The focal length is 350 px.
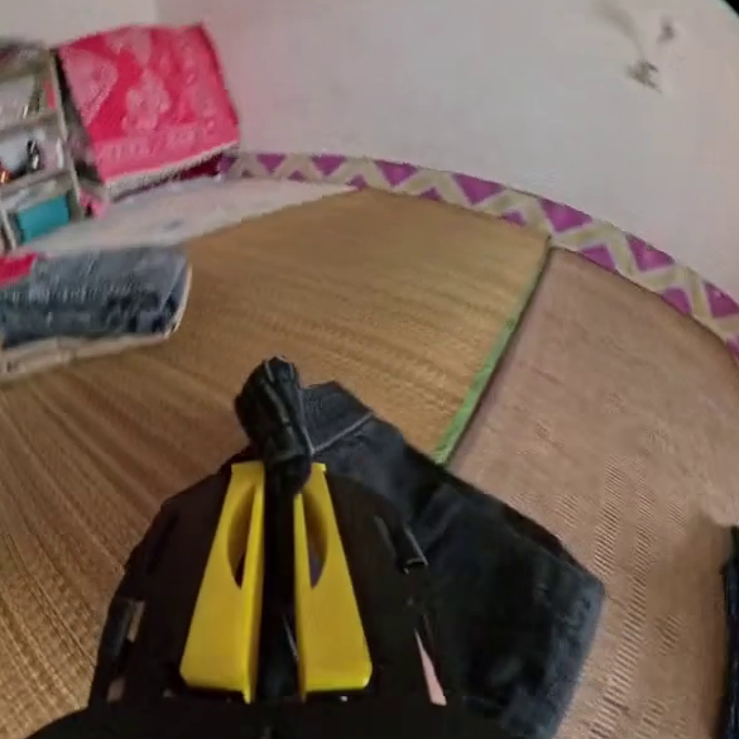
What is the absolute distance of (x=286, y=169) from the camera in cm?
208.0

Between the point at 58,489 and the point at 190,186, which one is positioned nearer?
the point at 58,489

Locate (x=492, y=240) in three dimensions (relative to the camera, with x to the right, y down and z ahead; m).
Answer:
(0.464, -0.489, 1.321)

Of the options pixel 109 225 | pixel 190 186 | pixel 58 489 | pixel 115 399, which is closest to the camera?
pixel 58 489

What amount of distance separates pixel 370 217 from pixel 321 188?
613 millimetres

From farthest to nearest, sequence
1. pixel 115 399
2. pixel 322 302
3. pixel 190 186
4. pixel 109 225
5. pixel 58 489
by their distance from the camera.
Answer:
pixel 190 186
pixel 109 225
pixel 322 302
pixel 115 399
pixel 58 489

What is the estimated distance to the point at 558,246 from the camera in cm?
154.5

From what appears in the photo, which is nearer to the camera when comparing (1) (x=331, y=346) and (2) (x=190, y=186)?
(1) (x=331, y=346)

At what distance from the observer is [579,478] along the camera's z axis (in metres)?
0.481

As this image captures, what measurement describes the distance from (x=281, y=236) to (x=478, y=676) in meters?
1.168

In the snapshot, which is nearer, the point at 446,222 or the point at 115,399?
the point at 115,399

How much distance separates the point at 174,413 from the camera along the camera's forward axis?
457 millimetres

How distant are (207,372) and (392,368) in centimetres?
29.6

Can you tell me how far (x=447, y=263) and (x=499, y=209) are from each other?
3.082 feet

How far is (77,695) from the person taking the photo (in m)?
0.159

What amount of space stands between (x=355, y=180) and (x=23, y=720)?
2325 mm

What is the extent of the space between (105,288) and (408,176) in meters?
1.702

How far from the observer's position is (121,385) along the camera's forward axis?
1.615 feet

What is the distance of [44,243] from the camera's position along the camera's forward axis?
1.362 m

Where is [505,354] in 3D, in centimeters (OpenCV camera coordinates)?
(26.5, -3.8, 69.6)

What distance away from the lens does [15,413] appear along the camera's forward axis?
0.416 meters

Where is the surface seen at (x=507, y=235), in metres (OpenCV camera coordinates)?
(0.568, -0.557, 1.427)

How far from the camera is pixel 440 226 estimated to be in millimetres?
1351
